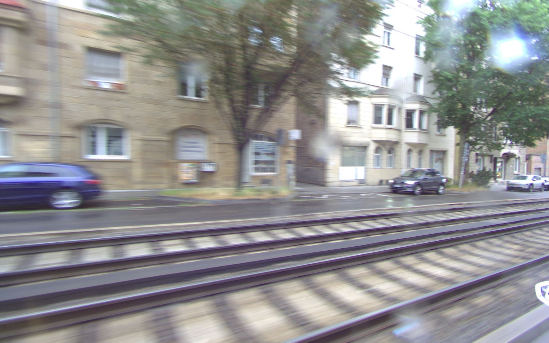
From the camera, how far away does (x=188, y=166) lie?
600 inches

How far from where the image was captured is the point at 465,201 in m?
13.7

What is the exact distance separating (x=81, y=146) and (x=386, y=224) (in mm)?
13400

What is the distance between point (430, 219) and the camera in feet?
27.6

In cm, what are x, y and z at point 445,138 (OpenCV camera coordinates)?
(1670, -332, 2791)

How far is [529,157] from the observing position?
38853mm

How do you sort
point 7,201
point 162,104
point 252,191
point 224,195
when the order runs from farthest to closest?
point 162,104, point 252,191, point 224,195, point 7,201

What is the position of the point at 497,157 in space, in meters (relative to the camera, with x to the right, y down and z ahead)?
(26.88, -1.92, 34.26)

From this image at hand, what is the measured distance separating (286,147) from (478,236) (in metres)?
12.8

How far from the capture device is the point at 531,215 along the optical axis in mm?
10050

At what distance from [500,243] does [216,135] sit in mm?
13343

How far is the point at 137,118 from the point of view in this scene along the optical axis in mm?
13995

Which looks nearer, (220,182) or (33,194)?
(33,194)

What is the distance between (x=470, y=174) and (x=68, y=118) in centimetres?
2895

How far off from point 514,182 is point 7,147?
37.6 metres

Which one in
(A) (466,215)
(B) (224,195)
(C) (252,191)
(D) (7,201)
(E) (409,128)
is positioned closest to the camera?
(D) (7,201)

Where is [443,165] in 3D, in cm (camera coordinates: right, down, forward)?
(1672, -83, 2816)

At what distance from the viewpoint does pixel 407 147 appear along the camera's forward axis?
82.8ft

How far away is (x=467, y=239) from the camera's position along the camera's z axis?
6.58m

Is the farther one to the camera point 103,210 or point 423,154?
point 423,154

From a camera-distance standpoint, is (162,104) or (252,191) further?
(162,104)

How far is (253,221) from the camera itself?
7.76 m

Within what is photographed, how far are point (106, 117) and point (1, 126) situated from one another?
3867 mm
